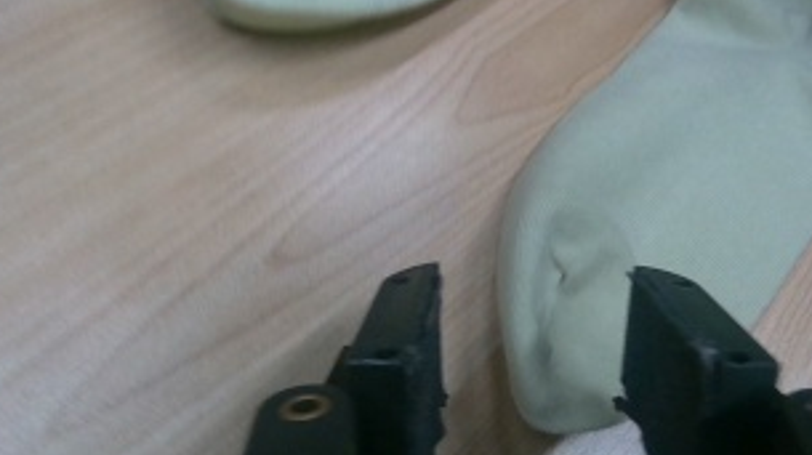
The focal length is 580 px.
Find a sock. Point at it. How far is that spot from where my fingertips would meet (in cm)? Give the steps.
Where the fingertips would meet: at (531, 334), depth ≈ 11.4 cm
Sock: at (688, 179), depth ≈ 15.3 cm
Forward = object depth - fingertip depth = 15.3 - 11.4 = 3.9 cm
Right of the fingertips ≈ 4.5 cm
Down from the fingertips ≈ -3.8 cm
Straight-line distance = √(forward² + right² + down²) = √(3.9² + 4.5² + (-3.8)²) = 7.1 cm
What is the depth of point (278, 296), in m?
0.121
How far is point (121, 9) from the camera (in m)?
0.140
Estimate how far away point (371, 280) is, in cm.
12.7
